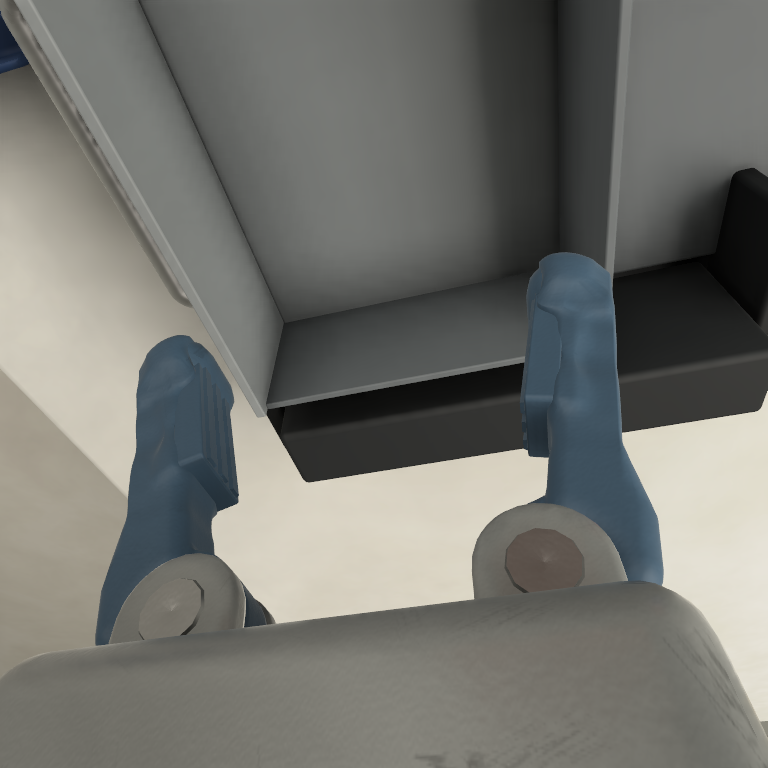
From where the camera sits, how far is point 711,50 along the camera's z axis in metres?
0.235

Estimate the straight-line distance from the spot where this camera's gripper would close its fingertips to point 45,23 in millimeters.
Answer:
137

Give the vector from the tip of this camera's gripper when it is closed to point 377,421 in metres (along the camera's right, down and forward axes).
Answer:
(0.000, 0.032, 0.157)

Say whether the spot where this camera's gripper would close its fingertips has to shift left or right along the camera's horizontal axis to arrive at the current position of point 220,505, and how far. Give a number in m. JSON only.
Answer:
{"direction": "left", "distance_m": 0.029}

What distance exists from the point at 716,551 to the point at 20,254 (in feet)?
2.206

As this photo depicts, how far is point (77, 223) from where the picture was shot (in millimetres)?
295

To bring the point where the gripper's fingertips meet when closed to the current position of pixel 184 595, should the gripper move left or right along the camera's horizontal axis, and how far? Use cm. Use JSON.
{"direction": "left", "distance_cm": 2.4}

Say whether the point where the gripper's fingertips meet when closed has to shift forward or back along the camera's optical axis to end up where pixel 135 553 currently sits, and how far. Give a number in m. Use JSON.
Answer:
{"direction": "back", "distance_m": 0.041}

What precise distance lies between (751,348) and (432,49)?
206 millimetres

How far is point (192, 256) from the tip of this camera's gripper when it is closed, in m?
0.127

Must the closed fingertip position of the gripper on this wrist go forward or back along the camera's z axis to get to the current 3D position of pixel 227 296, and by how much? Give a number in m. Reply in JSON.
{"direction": "forward", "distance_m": 0.121}

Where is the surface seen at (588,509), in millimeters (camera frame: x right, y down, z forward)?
(27, 17, 69)

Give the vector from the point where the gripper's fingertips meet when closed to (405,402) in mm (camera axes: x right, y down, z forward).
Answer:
(15, 22, 161)

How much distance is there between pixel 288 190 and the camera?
0.261 metres

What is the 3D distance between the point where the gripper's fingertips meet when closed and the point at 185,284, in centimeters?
12.0

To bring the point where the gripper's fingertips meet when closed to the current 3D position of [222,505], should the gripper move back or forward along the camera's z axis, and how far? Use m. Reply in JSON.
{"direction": "back", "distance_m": 0.020}

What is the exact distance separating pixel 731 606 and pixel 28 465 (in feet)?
6.260

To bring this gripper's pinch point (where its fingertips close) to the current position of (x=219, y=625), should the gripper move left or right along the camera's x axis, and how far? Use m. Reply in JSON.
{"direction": "left", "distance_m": 0.018}

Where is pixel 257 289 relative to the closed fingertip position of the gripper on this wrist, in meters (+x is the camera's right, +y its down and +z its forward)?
(-0.066, -0.040, 0.161)

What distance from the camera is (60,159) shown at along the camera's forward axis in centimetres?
27.1
